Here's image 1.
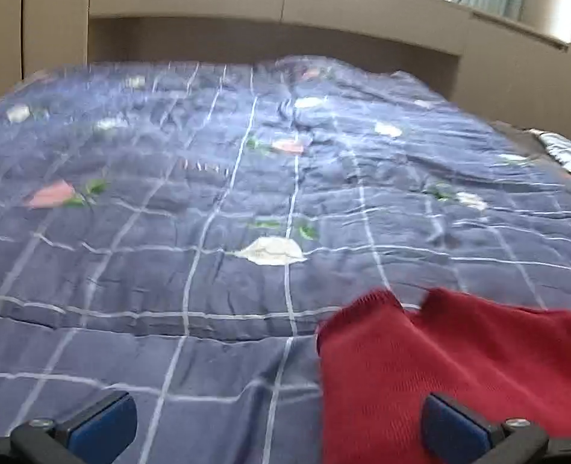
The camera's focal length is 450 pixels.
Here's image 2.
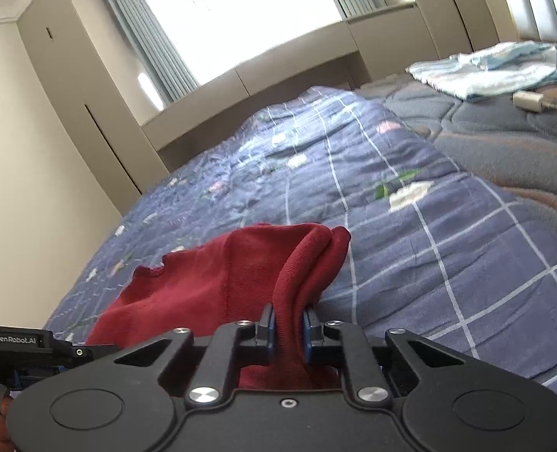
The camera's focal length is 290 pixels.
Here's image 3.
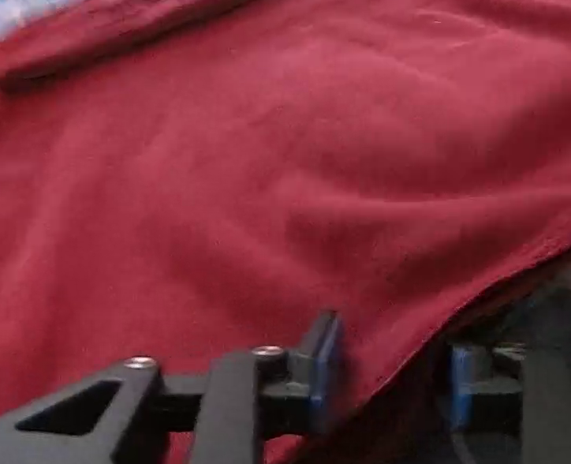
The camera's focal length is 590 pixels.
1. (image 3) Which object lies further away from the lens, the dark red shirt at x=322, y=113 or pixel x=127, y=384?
the dark red shirt at x=322, y=113
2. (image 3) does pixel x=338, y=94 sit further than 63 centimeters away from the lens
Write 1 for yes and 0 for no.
0
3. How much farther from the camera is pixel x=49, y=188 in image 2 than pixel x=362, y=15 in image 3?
103.2 centimeters
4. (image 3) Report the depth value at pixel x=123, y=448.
about 7.7 centimeters
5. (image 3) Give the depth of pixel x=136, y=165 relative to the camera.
about 27.9 centimeters
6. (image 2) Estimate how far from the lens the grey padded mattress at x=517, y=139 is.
about 29.7 centimeters
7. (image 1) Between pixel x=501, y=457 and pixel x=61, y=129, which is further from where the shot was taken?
pixel x=61, y=129
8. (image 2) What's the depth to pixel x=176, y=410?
about 4.9 centimeters
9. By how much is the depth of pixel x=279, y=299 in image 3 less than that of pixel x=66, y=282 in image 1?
9.1 centimeters
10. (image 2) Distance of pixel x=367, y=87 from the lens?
about 99.9 centimeters
